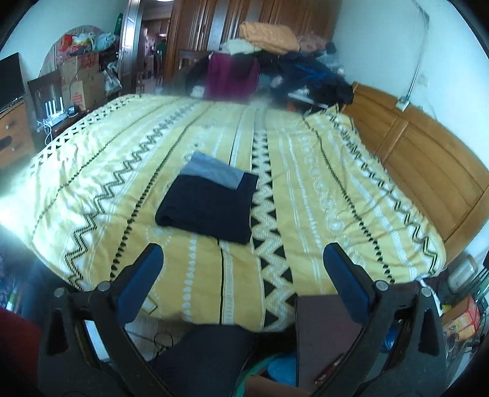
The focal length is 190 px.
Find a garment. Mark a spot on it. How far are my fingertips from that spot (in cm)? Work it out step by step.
Where the fingertips would meet: at (243, 248), depth ≈ 12.9 cm
Garment: at (211, 205), depth ≈ 49.3 cm
Forward = object depth − fingertip depth = 49.3 − 12.9 = 36.4 cm
Right of the fingertips ≈ -8.2 cm
Down from the fingertips ≈ -1.4 cm
Straight-line distance = √(forward² + right² + down²) = √(36.4² + (-8.2)² + (-1.4)²) = 37.3 cm
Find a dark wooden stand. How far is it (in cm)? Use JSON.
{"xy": [324, 336], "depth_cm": 23.9}
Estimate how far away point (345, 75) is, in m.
1.353
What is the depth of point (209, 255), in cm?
41.0
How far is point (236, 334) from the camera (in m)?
0.291
